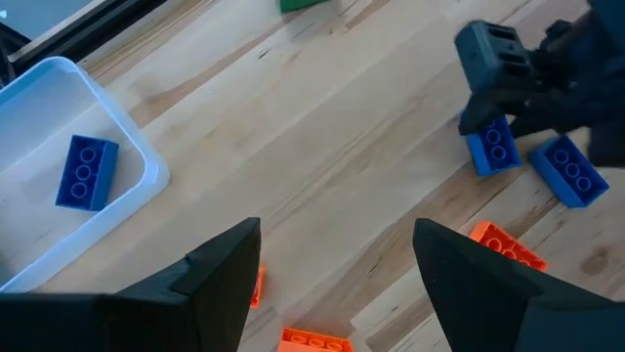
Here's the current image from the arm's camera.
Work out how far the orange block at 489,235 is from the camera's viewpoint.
around 28.3 cm
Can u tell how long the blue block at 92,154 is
around 6.2 cm
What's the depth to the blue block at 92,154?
around 28.4 cm
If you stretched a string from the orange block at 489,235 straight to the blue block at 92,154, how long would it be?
around 36.6 cm
